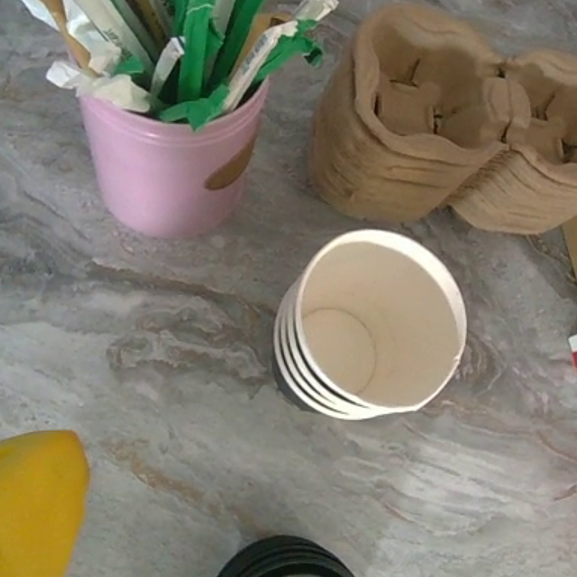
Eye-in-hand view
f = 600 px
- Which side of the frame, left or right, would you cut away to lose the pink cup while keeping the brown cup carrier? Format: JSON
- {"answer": "left"}
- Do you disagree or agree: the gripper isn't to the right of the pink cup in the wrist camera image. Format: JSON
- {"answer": "disagree"}
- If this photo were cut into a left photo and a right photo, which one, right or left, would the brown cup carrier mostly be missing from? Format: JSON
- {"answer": "left"}
